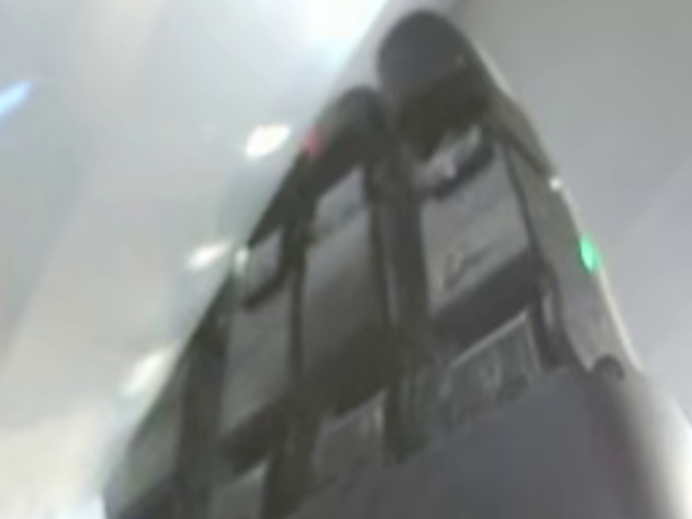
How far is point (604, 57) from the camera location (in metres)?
0.409

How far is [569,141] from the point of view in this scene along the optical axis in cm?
42.0

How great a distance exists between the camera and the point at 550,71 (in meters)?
0.411

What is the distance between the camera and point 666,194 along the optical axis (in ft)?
1.386

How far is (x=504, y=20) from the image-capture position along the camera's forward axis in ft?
1.338
